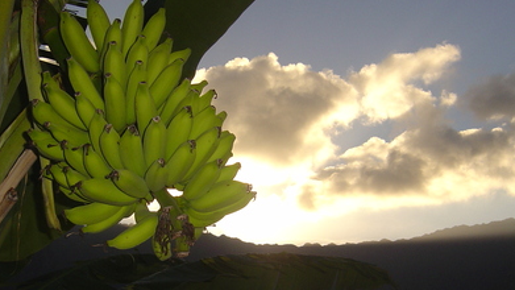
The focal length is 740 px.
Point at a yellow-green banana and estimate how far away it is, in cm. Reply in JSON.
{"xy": [220, 197], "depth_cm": 152.9}
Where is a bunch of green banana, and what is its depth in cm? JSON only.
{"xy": [135, 135], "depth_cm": 138.6}
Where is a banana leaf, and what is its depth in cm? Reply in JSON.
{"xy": [169, 285], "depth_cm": 237.8}
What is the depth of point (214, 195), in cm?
152.8
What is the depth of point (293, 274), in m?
2.584
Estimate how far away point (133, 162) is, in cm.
142.5
